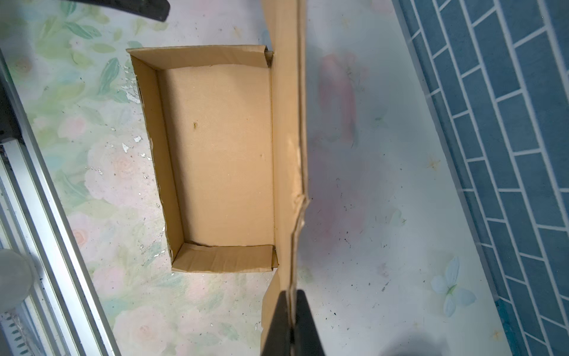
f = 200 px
distance camera to the tray at pixel (221, 147): 30.3 centimetres
depth offset point (320, 17) relative to point (287, 289): 32.2 centimetres
dist point (335, 38) to point (334, 17): 4.1 centimetres
